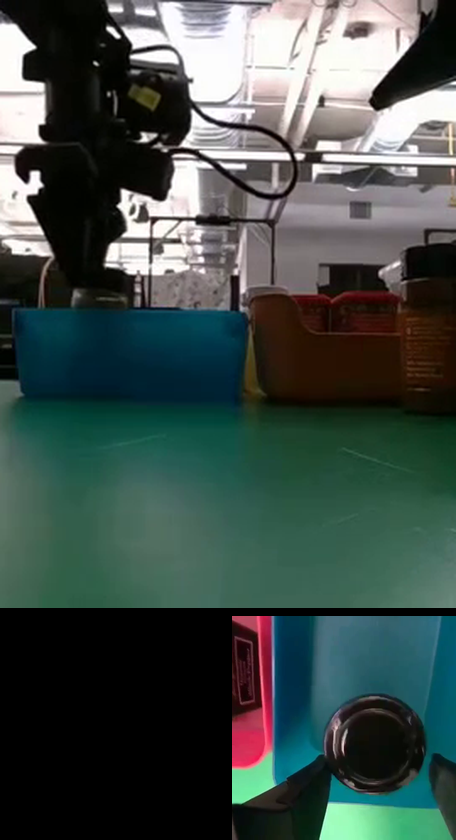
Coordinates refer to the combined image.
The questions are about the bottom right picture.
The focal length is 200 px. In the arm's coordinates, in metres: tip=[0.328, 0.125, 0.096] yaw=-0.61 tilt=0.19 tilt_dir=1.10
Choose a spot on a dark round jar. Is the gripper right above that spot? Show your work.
Dark round jar: pixel (374, 743)
Where the gripper would land: (379, 765)
Offset right in the image ≈ -0.004 m
Offset up in the image ≈ 0.016 m
Image right, in the arm's axes = (cos(yaw), sin(yaw)) = (cos(-0.61), sin(-0.61)) = (0.820, -0.573)
Image up, in the arm's axes = (-sin(yaw), cos(yaw)) = (0.573, 0.820)
Move = offset right × image right + offset up × image up = -0.004 × (0.820, -0.573) + 0.016 × (0.573, 0.820) = (0.006, 0.015) m
New position = tip + move = (0.328, 0.125) + (0.006, 0.015) = (0.334, 0.140) m
Length of the move = √(0.006² + 0.015²) = 0.016 m
Lined up (within 0.02 m)? 0.016 < 0.02, so yes
